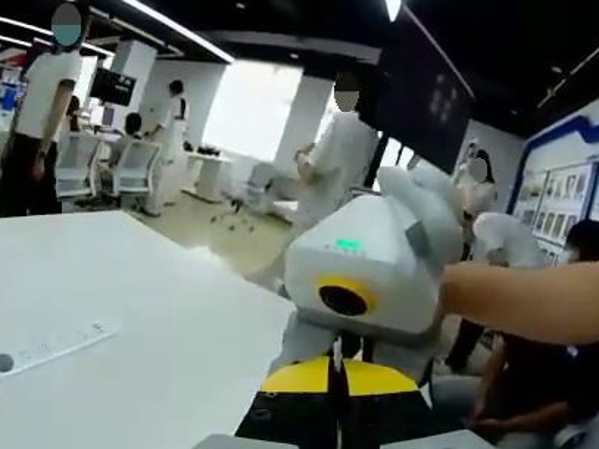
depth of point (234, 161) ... 5.26 m
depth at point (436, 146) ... 0.96 m
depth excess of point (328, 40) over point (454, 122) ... 2.85 m
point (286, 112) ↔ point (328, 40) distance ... 1.55 m
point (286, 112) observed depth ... 5.09 m
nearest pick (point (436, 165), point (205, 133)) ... point (436, 165)
